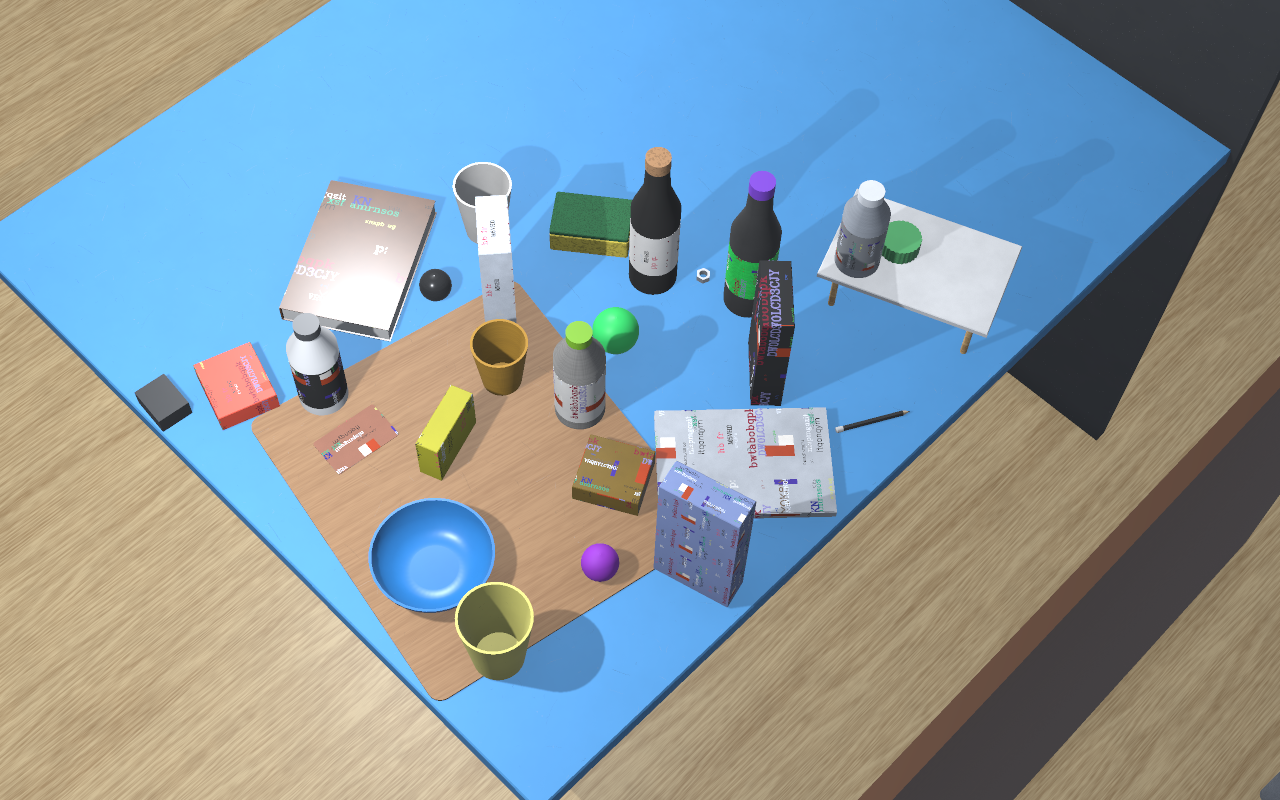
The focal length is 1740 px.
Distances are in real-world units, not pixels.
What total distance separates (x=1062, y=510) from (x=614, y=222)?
1091 millimetres

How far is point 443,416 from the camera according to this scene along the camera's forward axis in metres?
1.982

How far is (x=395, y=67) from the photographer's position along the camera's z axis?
2341 millimetres

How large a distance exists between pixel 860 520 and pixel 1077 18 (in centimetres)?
90.0

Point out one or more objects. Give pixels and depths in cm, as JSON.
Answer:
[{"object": "block", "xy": [163, 402], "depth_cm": 203.7}, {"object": "bowl", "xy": [431, 554], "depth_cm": 196.2}]

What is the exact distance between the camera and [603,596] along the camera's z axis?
6.379 feet

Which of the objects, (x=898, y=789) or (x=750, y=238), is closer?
(x=898, y=789)

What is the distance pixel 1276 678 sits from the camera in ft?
8.950

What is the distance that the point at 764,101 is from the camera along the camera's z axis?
91.52 inches

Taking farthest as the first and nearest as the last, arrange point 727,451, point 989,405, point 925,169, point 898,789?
1. point 989,405
2. point 925,169
3. point 727,451
4. point 898,789

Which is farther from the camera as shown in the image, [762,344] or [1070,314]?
[1070,314]

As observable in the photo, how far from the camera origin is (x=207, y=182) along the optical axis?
2.234 meters

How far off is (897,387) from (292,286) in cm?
74.3

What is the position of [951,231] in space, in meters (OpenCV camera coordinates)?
(0.381, -0.206, 2.132)

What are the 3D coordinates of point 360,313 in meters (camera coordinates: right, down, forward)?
(-0.337, -0.104, 2.105)

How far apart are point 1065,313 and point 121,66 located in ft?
6.472

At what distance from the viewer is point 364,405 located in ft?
6.775

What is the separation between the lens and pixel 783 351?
1.977 meters
